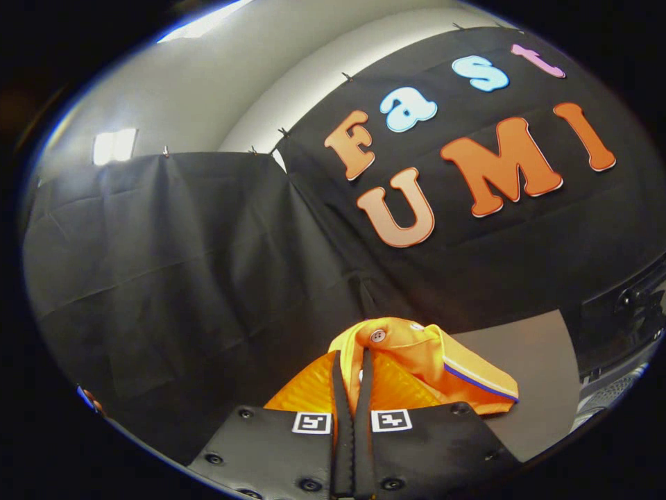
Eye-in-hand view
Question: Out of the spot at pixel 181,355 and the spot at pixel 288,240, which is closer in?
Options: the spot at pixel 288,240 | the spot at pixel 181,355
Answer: the spot at pixel 181,355

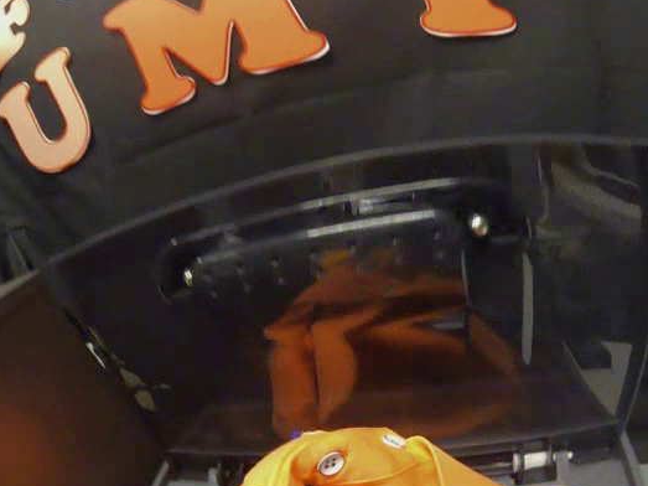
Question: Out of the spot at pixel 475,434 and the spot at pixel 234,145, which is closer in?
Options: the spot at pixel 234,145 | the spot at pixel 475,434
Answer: the spot at pixel 475,434

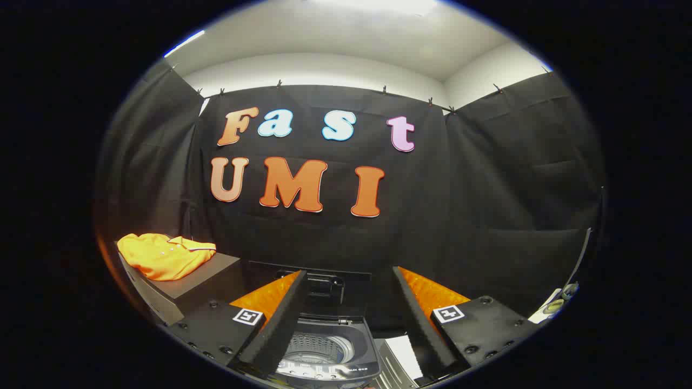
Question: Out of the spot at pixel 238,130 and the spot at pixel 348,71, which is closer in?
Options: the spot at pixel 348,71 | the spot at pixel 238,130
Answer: the spot at pixel 238,130

